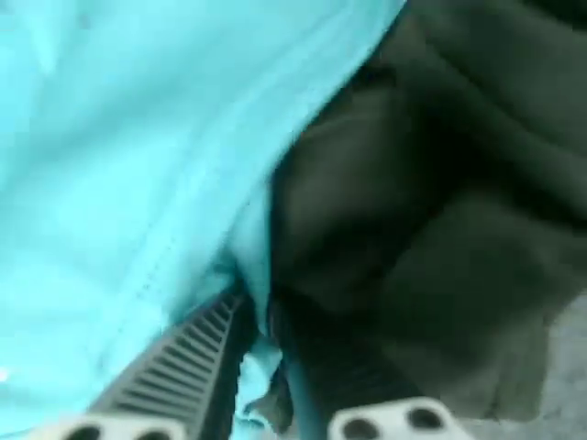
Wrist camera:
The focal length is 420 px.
the spot at (125, 391)/the dark green shirt located at (439, 183) closer to camera	The spot at (125, 391).
